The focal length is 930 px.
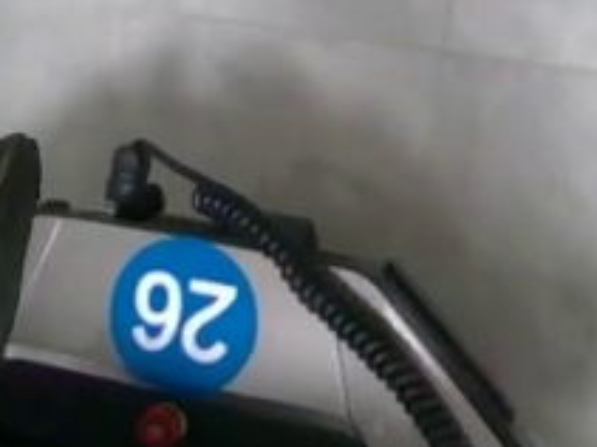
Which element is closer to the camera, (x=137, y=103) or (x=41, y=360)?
(x=41, y=360)

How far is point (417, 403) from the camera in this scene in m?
0.53

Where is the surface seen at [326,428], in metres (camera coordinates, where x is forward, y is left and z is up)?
(0.556, -0.017, -0.121)

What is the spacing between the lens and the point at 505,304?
30.05 inches

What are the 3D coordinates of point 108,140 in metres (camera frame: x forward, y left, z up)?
(0.839, 0.170, 0.076)

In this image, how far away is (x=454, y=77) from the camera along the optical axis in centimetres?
75.0

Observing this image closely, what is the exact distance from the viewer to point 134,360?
23.07 inches

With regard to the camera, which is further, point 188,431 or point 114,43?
point 114,43

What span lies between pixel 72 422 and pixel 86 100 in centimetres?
34.4

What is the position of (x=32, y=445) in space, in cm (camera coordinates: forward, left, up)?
(61.1, 17.1, -14.3)

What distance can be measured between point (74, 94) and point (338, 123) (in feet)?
0.81

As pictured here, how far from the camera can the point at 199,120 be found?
2.670 ft

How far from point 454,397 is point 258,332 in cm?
12.2

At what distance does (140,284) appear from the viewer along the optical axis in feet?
1.92

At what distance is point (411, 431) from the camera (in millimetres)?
540

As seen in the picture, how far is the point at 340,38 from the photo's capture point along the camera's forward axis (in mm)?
771

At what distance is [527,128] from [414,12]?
132mm

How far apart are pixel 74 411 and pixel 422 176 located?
1.101 ft

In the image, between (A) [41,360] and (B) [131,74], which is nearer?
(A) [41,360]

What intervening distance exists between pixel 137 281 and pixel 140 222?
0.04 m

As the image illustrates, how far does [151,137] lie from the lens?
0.82 metres
